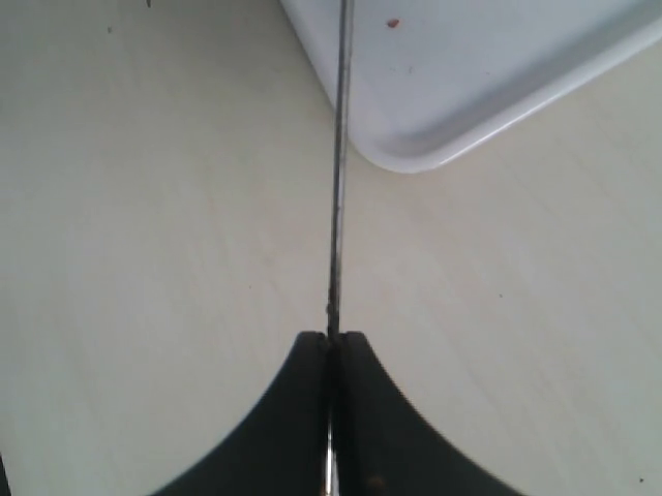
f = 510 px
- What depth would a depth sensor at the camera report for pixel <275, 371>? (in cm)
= 22.8
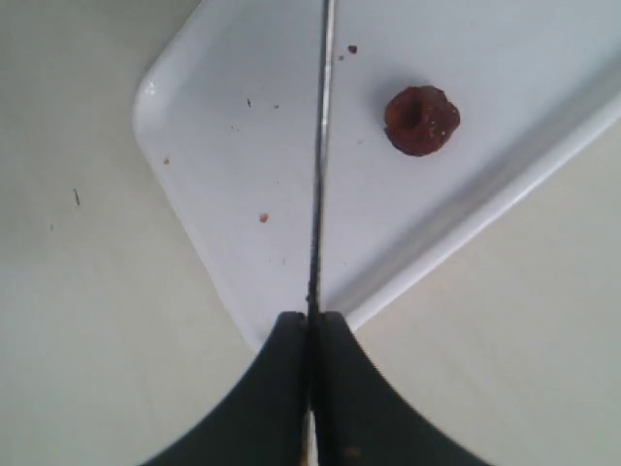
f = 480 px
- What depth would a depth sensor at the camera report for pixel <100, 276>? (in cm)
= 30.2
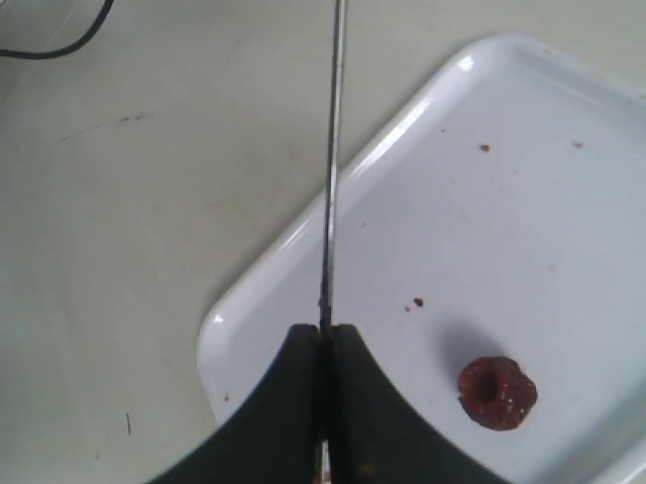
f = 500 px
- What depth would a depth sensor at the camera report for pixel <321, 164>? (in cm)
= 31.9
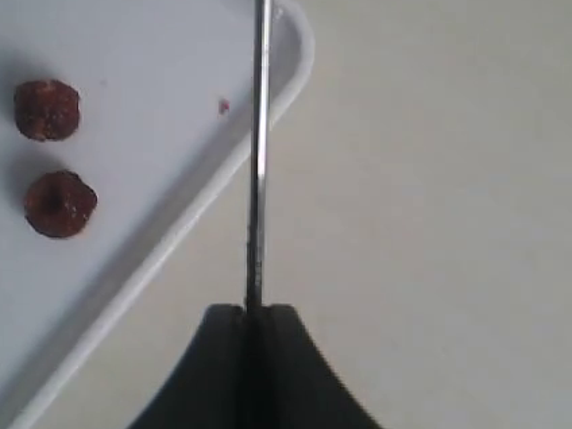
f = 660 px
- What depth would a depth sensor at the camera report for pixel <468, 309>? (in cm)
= 28.1
